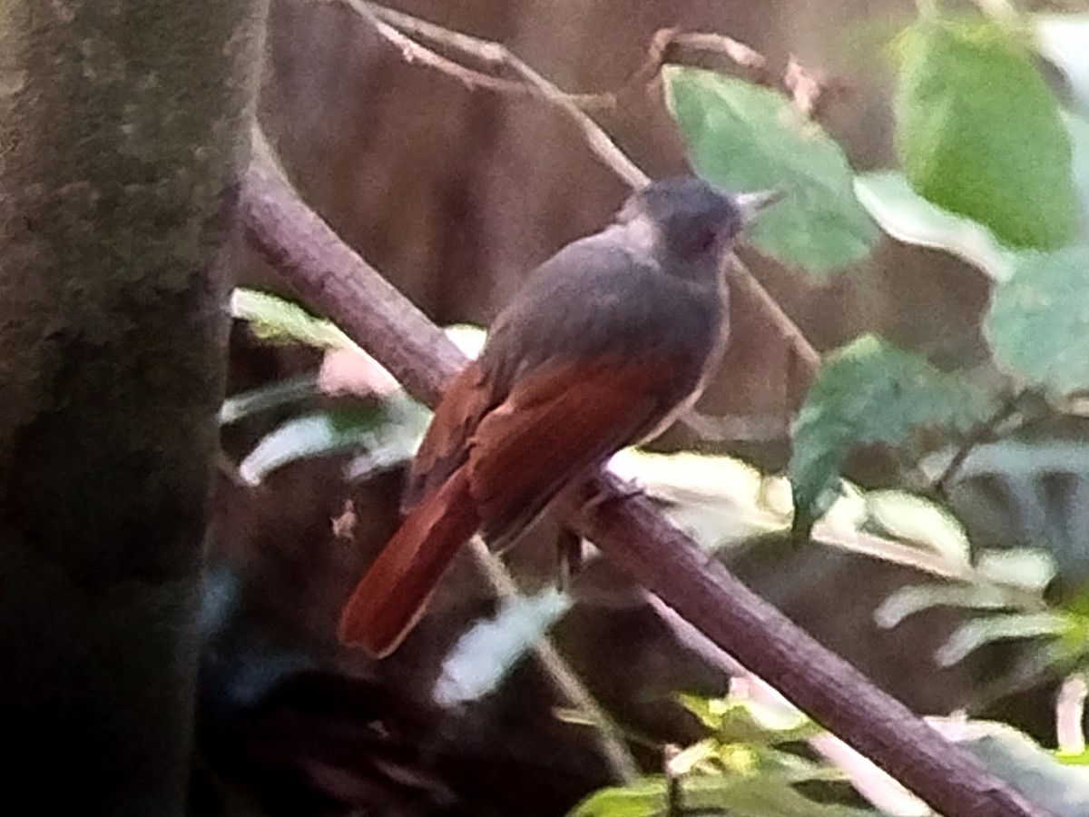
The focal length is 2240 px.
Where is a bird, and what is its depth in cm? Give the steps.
Pixel: (560, 387)
Opposite edges: (341, 642), (759, 191)
Span in pixels = √((759 - 341)² + (642 - 191)²) = 615 px
Real span ≈ 15.2 cm
Distance from the camera = focal length × real span / span in pixels = 2240 × 15.2 / 615 = 55.4 cm
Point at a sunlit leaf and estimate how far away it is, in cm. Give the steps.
Pixel: (773, 159)
Opposite edges: (675, 65), (860, 257)
Span in pixels = √((860 - 675)² + (257 - 65)²) = 267 px
Real span ≈ 6.6 cm
Distance from the camera = focal length × real span / span in pixels = 2240 × 6.6 / 267 = 55.4 cm
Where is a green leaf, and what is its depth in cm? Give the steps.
Pixel: (985, 132)
Opposite edges: (921, 21), (1052, 247)
Span in pixels = √((1052 - 921)² + (247 - 21)²) = 261 px
Real span ≈ 6.2 cm
Distance from the camera = focal length × real span / span in pixels = 2240 × 6.2 / 261 = 53.2 cm
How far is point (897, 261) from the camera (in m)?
0.590
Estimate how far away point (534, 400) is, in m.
0.551
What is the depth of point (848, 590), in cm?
62.2
